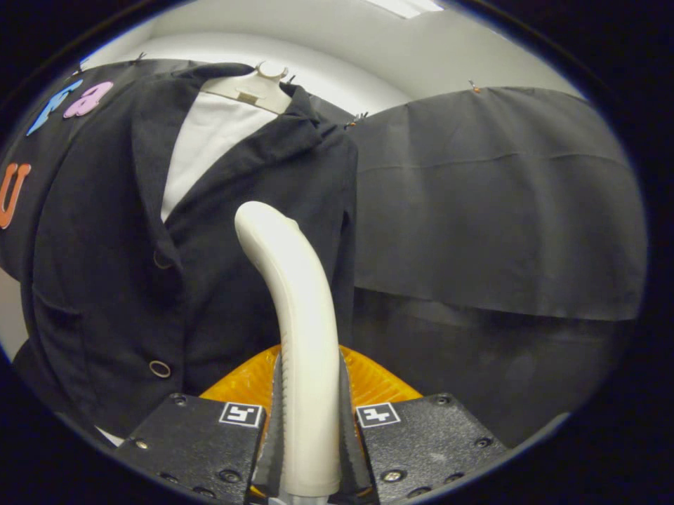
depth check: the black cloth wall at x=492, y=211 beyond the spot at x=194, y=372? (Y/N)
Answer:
Y
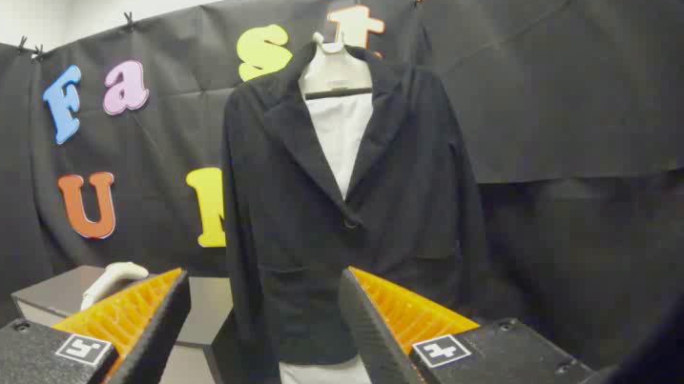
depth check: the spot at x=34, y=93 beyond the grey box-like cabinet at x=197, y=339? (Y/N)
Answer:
Y
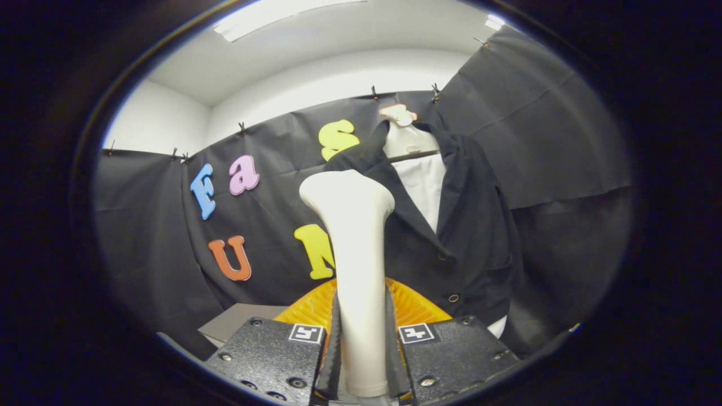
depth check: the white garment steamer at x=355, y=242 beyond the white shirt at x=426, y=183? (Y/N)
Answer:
N
